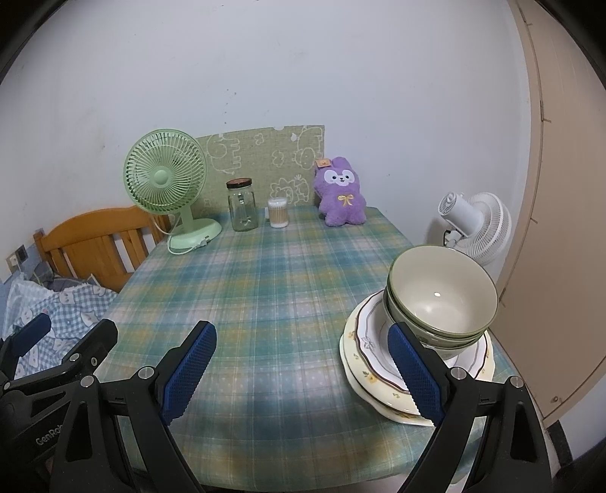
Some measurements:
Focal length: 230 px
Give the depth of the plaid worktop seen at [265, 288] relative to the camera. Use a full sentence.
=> From the viewpoint of this photo, the plaid worktop seen at [265, 288] is 0.418 m away.
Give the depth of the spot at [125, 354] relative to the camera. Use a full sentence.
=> From the viewpoint of this photo, the spot at [125, 354] is 0.274 m away.
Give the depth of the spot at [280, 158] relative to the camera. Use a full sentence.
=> From the viewpoint of this photo, the spot at [280, 158] is 0.671 m away.
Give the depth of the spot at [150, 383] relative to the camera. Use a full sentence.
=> From the viewpoint of this photo, the spot at [150, 383] is 0.062 m away.
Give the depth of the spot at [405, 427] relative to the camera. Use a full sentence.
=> From the viewpoint of this photo, the spot at [405, 427] is 0.188 m away.
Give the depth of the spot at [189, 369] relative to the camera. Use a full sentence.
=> From the viewpoint of this photo, the spot at [189, 369] is 0.080 m away.
